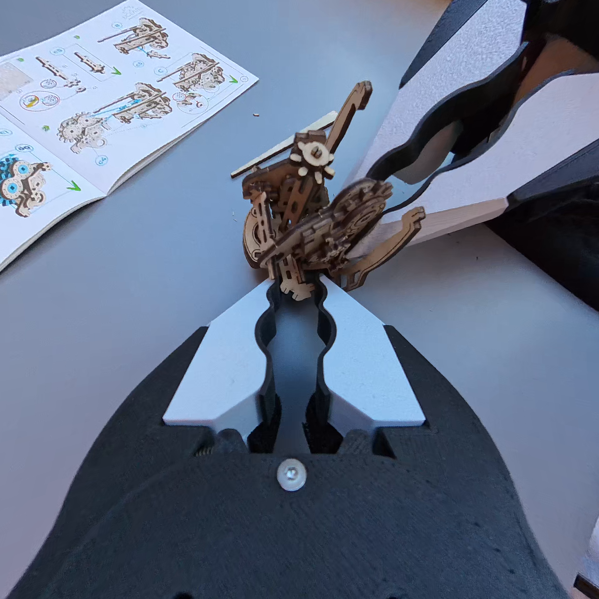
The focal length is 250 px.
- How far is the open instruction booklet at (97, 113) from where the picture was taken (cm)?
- 17.8 cm
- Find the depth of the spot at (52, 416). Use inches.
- 4.9 in
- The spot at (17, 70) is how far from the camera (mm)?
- 182 mm
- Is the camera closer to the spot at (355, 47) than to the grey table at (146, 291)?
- no
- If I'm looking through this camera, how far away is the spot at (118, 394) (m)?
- 0.130 m
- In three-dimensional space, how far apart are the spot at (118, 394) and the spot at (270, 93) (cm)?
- 24.0 cm
